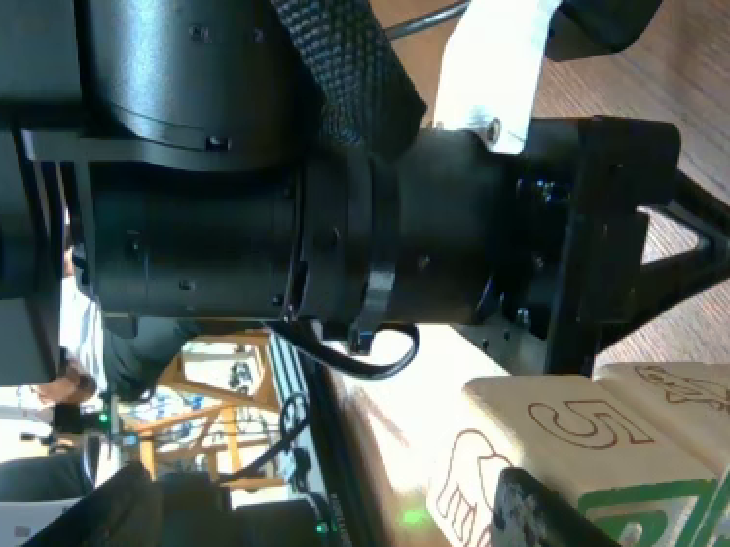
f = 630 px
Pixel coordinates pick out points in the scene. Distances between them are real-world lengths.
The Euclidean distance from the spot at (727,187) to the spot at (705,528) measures 16.0 cm.
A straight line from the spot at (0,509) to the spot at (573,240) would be 32.6 cm long.
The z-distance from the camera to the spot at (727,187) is 22.8 cm.
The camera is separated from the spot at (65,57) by 11.1 cm.
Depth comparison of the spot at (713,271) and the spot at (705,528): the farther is the spot at (713,271).
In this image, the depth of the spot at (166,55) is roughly 10.7 cm.
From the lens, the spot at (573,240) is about 14.9 cm away.
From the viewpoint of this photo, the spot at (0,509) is 32.3 cm away.
